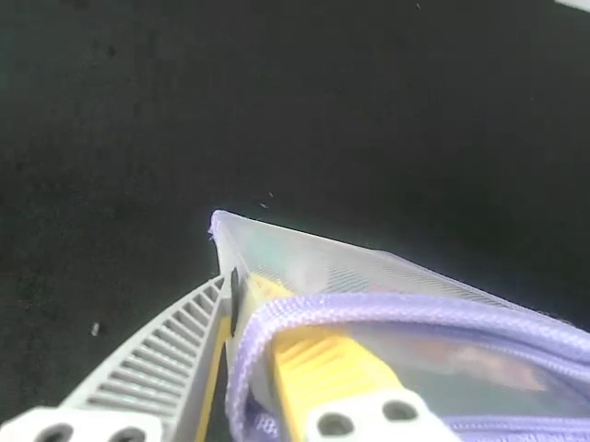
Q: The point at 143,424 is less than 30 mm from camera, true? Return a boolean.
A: False
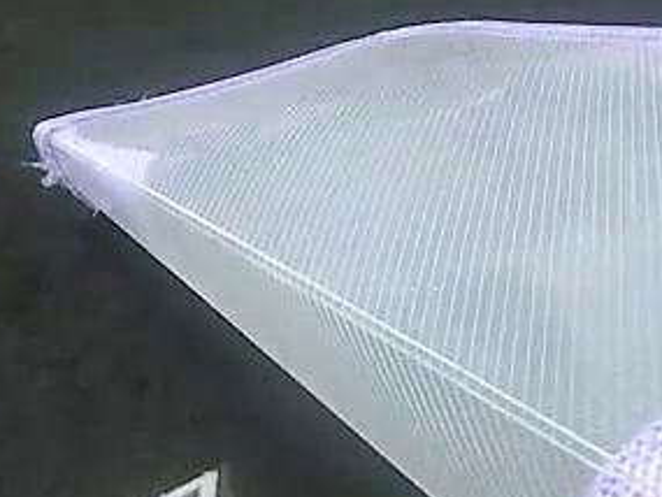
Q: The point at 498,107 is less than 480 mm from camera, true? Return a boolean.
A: True
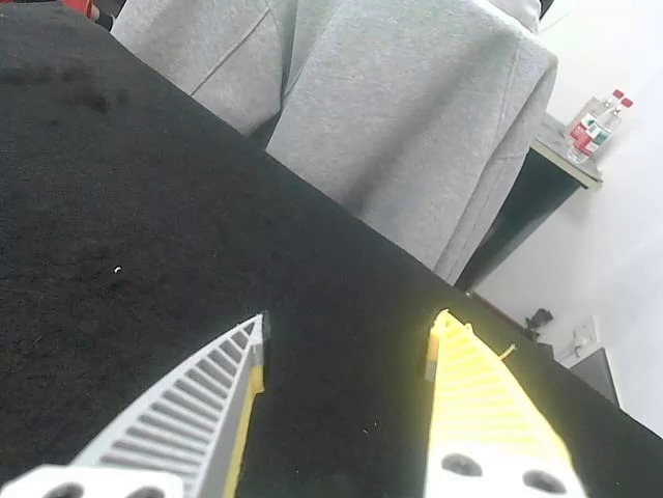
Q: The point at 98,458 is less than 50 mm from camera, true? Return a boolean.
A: False
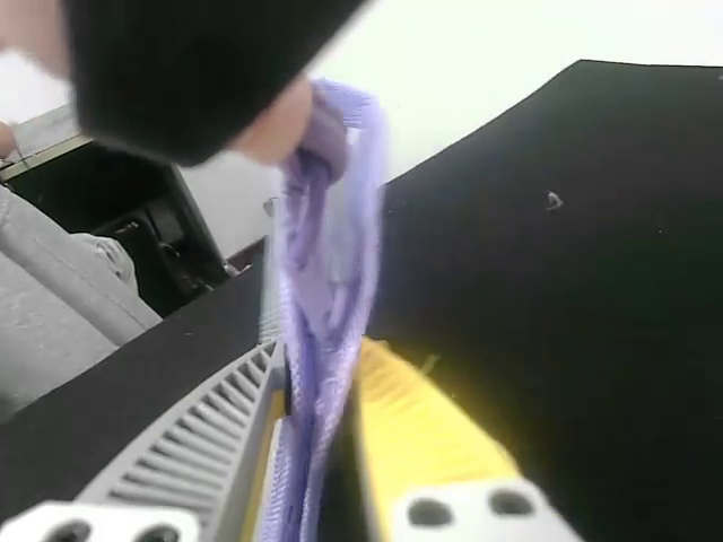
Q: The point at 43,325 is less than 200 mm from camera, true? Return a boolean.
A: False
